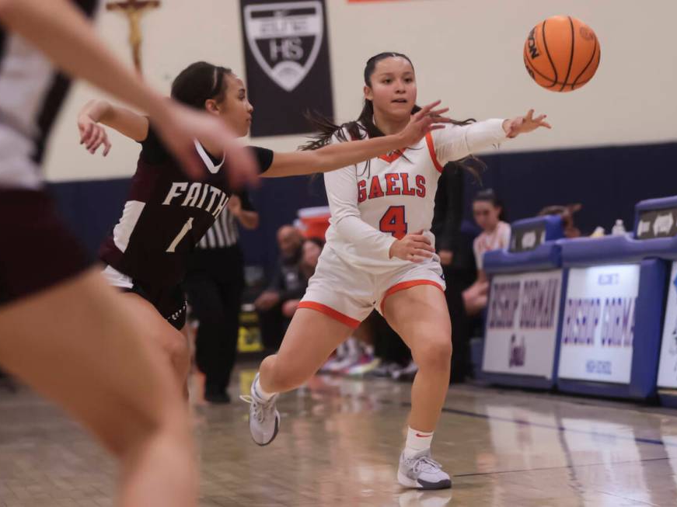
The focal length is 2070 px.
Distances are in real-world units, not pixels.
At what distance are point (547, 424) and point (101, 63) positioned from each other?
884 centimetres

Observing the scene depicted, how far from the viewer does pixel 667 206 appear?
12563mm

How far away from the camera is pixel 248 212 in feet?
51.0

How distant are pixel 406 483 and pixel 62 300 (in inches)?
201

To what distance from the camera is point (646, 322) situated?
492 inches

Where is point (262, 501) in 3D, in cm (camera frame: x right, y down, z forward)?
(-29, 95, 788)

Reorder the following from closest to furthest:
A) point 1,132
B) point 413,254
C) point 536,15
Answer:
point 1,132 < point 413,254 < point 536,15

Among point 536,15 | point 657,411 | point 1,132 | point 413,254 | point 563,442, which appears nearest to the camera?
point 1,132

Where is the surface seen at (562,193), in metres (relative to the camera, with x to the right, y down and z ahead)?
(2.83, -0.76, 26.17)

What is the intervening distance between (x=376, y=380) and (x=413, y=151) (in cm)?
1107

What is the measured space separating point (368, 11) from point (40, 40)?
23.7 metres

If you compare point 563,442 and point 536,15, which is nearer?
point 563,442

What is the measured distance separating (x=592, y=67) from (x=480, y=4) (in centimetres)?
1725

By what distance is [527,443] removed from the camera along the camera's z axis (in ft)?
33.6

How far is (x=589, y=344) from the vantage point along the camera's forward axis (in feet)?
45.6

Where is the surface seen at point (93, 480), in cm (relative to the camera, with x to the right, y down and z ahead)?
(-110, 102, 933)

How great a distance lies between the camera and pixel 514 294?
1617 cm

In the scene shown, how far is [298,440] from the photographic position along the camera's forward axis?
11.2 meters

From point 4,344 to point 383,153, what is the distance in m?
3.51

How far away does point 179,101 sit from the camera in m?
8.46

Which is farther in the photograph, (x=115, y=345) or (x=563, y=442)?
(x=563, y=442)

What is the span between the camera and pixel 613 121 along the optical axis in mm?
26563

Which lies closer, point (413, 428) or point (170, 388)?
point (170, 388)
